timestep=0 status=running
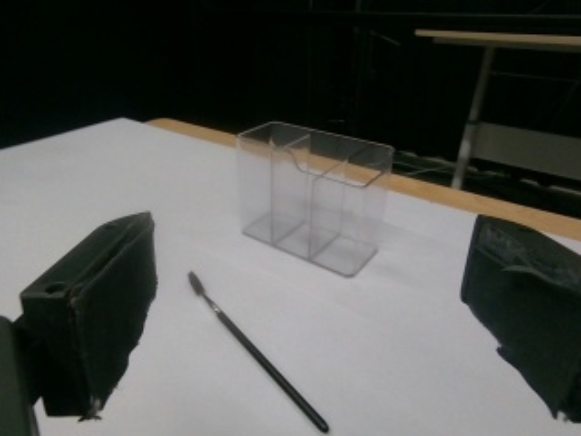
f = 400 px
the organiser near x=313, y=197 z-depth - 323 mm.
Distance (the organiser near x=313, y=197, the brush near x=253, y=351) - 129 mm.
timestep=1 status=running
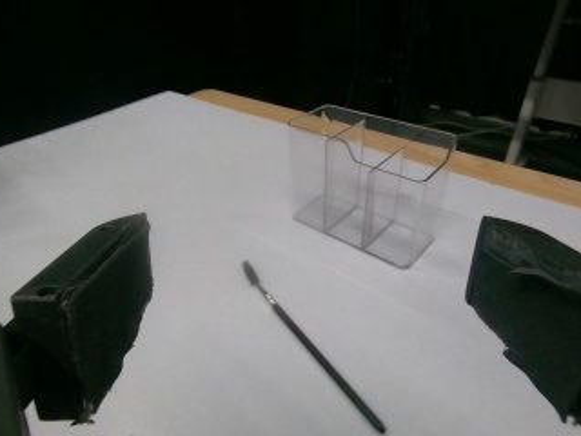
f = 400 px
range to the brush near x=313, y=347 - 274 mm.
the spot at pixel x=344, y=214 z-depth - 352 mm.
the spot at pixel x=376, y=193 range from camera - 316 mm.
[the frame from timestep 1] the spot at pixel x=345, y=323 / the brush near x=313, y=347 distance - 33 mm.
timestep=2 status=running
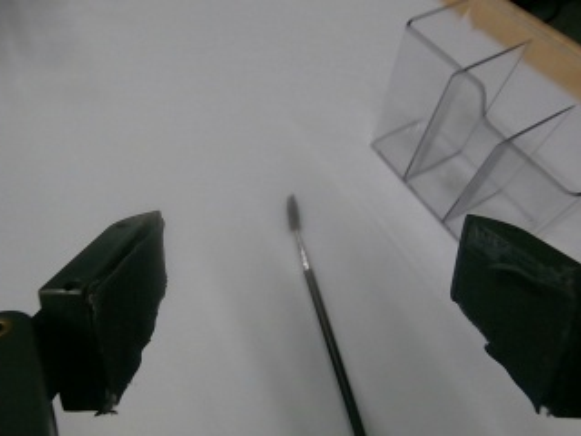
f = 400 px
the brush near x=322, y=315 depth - 238 mm.
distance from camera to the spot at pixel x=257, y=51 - 366 mm.
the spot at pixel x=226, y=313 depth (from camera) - 237 mm.
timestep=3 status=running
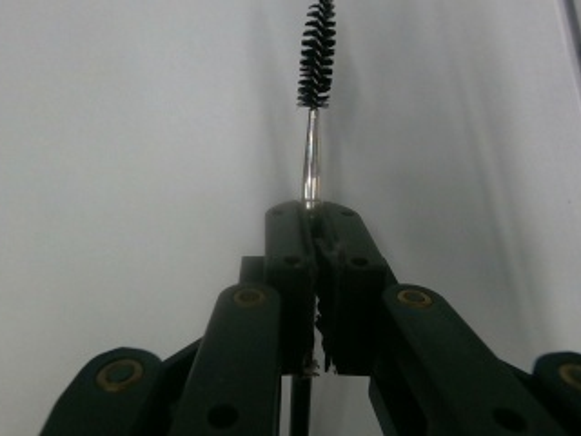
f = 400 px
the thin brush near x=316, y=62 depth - 92 mm.
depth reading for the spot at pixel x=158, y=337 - 122 mm.
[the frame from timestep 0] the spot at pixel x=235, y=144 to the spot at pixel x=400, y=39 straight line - 1752 mm.
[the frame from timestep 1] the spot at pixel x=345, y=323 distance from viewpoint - 293 mm.
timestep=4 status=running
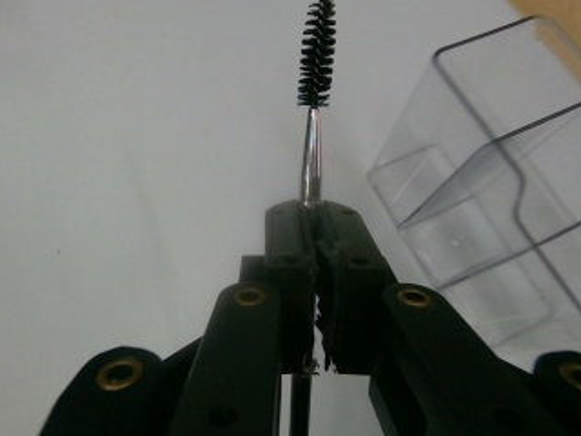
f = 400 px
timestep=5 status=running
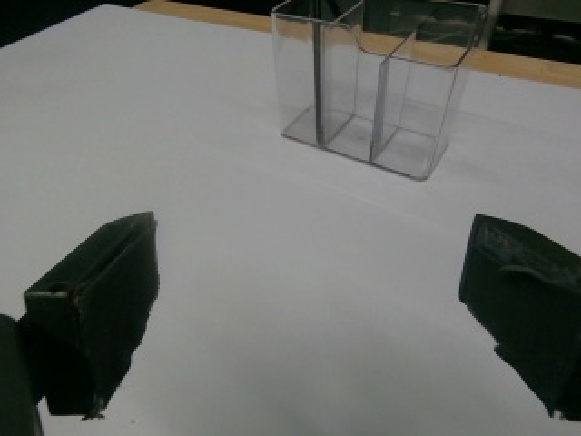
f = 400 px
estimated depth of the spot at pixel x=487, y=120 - 340 mm.
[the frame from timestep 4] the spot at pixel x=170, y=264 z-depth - 221 mm.
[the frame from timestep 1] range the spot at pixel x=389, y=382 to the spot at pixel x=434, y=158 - 178 mm.
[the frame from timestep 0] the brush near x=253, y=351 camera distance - 264 mm.
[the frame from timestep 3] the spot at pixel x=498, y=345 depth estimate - 134 mm.
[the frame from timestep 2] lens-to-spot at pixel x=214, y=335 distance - 230 mm.
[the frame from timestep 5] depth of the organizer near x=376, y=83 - 257 mm.
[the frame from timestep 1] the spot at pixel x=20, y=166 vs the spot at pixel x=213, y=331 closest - The spot at pixel x=213, y=331.
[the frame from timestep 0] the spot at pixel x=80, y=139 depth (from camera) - 645 mm.
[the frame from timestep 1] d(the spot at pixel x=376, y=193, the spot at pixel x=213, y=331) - 164 mm.
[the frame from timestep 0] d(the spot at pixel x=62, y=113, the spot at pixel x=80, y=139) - 451 mm.
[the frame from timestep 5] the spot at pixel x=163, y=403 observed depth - 187 mm.
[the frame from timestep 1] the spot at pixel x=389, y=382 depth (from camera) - 255 mm.
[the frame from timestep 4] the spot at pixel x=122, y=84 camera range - 262 mm.
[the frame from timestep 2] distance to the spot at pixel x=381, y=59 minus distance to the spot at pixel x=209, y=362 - 146 mm.
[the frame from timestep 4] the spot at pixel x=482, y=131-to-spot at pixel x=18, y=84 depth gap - 100 mm.
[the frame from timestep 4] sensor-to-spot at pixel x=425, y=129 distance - 185 mm.
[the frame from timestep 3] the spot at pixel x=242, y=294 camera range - 73 mm.
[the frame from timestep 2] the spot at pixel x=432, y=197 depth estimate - 273 mm.
